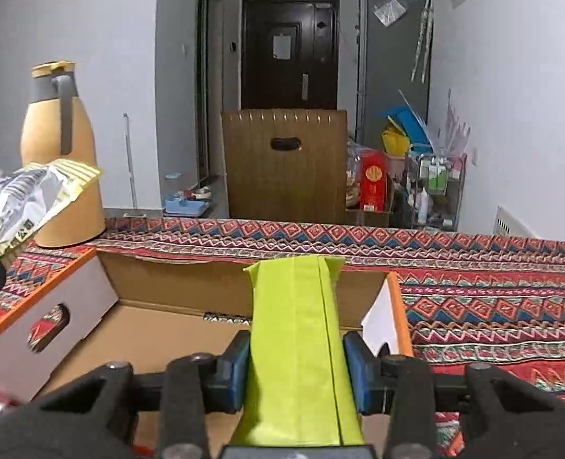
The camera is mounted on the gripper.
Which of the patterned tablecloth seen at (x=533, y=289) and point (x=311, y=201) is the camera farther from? point (x=311, y=201)
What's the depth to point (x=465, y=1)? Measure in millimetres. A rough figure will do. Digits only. 1691
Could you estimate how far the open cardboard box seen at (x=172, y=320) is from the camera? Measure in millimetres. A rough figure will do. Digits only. 400
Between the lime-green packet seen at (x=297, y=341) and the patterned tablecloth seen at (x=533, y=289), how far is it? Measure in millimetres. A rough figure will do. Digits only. 469
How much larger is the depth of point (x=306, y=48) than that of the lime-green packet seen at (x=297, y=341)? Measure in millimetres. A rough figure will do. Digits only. 4242
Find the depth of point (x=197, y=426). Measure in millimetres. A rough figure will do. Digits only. 64
